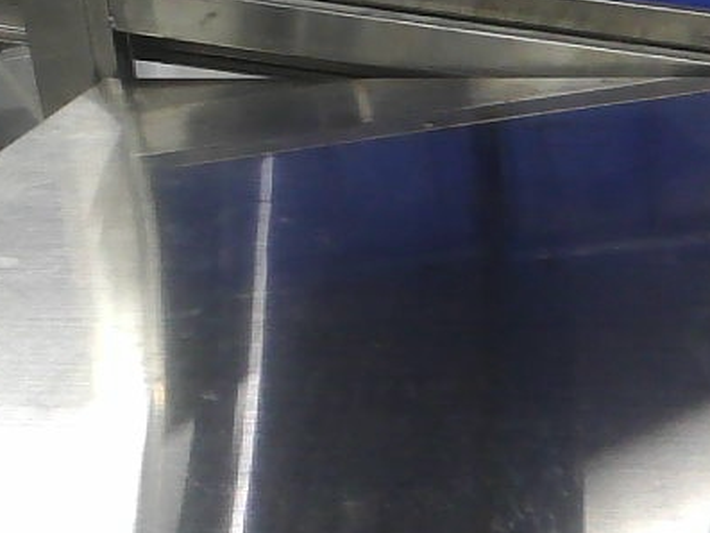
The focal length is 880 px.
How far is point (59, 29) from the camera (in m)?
0.68
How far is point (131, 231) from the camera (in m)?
0.76
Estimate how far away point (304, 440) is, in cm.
28.9
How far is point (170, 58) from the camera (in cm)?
76.8
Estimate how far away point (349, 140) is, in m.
0.76
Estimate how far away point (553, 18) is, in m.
0.71
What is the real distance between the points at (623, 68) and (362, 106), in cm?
20.8
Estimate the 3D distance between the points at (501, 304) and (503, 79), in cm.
35.9
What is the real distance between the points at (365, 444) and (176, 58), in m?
0.56
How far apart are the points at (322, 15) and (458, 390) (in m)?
0.46
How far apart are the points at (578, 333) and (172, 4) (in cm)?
46.7
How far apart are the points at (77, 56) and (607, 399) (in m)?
0.54
